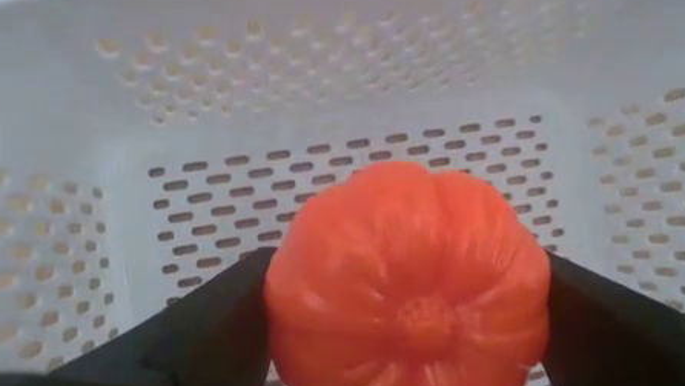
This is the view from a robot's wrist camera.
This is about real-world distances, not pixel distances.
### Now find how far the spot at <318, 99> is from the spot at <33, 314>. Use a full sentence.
The actual distance between the spot at <33, 314> and the spot at <318, 99> is close to 3.9 inches.

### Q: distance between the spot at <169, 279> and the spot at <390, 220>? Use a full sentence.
Measured in 3D, the distance from the spot at <169, 279> to the spot at <390, 220> is 4.1 inches.

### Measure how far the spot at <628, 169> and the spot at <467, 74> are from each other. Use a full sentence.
In the real scene, the spot at <628, 169> and the spot at <467, 74> are separated by 2.7 inches, point to point.

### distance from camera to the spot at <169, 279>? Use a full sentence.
Relative to the camera, the spot at <169, 279> sits at a depth of 6.5 inches.

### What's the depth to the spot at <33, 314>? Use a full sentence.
Along the camera's viewing axis, the spot at <33, 314> is 4.3 inches out.

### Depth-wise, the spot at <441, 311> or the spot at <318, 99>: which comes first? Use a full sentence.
Between the spot at <441, 311> and the spot at <318, 99>, the one that comes first in depth is the spot at <441, 311>.

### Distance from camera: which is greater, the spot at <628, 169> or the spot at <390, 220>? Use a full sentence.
Of the spot at <628, 169> and the spot at <390, 220>, the one sitting further away is the spot at <628, 169>.

